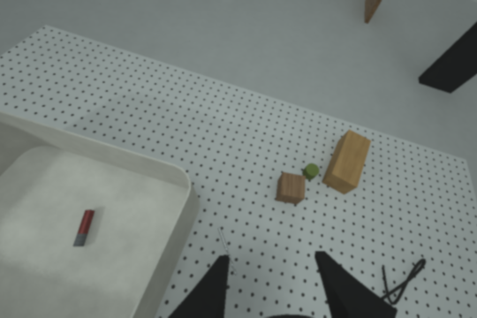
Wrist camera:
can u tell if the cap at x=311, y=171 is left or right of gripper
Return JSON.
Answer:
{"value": "right"}
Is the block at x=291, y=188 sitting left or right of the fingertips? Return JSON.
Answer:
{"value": "right"}
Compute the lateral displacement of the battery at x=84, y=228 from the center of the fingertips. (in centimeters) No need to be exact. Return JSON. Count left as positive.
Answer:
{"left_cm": 23}
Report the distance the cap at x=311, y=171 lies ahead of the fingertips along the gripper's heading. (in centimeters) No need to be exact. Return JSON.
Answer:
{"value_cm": 19}
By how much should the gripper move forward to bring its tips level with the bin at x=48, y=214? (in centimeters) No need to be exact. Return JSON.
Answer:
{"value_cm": 12}
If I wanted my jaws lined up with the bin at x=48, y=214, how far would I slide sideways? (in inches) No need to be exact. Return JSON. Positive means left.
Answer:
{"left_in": 11}
